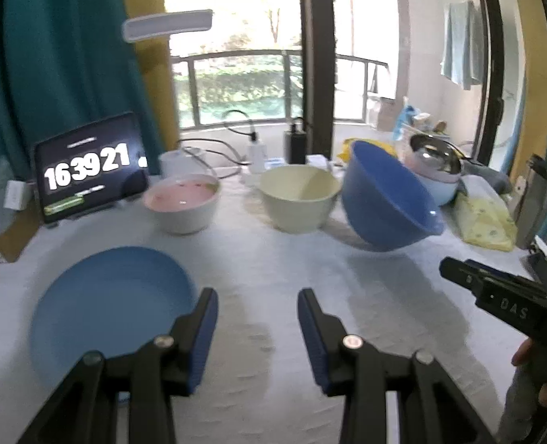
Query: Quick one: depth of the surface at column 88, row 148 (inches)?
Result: 14.7 inches.
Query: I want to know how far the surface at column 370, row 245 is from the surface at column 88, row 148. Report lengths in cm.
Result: 53.6 centimetres.
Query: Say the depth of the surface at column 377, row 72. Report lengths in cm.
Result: 197.6 centimetres.
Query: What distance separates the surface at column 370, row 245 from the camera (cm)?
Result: 33.2 centimetres.
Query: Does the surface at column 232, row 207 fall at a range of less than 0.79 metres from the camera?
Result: Yes.
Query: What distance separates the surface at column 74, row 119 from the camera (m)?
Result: 0.367 metres.
